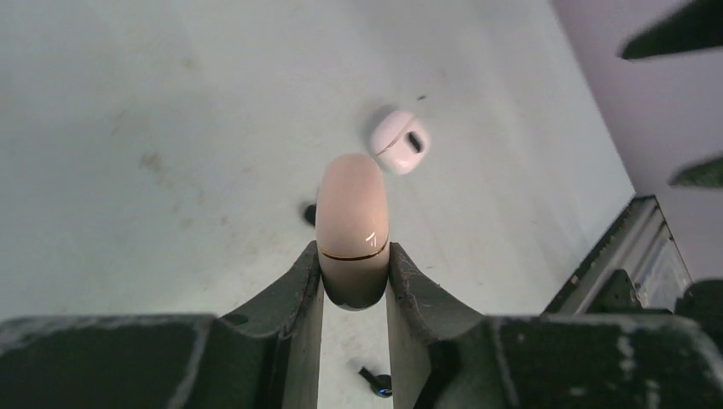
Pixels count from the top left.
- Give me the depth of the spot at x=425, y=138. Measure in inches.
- 12.0in
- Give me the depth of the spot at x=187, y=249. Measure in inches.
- 8.3in
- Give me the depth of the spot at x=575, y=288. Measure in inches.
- 16.8in
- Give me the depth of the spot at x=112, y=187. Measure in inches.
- 7.7in
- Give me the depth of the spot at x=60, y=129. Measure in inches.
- 7.5in
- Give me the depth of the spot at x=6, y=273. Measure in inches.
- 6.6in
